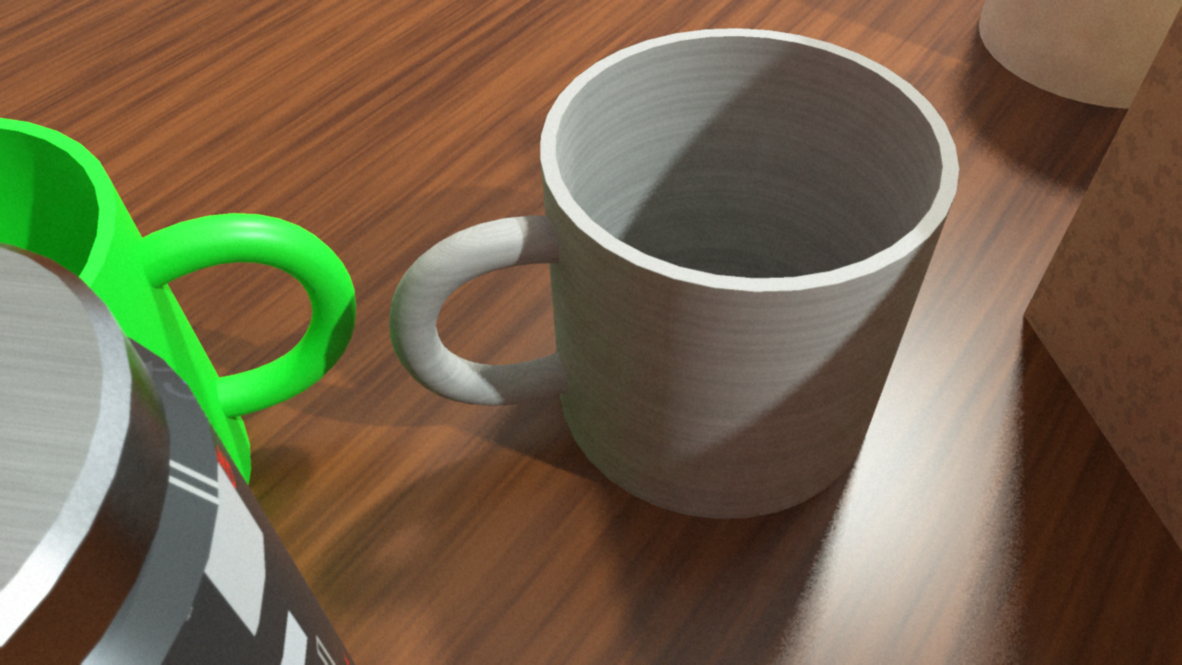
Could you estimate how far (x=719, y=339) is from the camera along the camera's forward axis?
0.17 metres

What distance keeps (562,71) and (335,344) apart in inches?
6.59

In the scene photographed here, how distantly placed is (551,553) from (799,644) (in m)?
0.06

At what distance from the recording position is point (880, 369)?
0.19 meters

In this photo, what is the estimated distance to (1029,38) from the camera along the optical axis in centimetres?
31.7

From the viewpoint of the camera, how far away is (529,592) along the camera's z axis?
8.07 inches

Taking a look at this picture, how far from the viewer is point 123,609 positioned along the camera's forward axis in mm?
94

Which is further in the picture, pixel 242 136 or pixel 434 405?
pixel 242 136

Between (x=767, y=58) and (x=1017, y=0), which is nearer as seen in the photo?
(x=767, y=58)

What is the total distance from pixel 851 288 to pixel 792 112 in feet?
0.24

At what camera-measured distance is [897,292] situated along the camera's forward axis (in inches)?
6.65

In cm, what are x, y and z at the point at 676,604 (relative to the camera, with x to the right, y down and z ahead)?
(1.9, 6.1, 20.2)

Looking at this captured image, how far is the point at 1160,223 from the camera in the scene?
0.650 feet

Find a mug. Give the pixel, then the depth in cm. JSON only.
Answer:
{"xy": [716, 199], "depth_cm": 24.4}

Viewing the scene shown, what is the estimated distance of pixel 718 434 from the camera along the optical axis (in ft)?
0.62

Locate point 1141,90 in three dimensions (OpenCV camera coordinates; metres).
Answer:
(0.120, -0.053, 0.197)

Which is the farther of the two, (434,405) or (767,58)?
(434,405)

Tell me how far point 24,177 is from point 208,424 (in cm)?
12.1
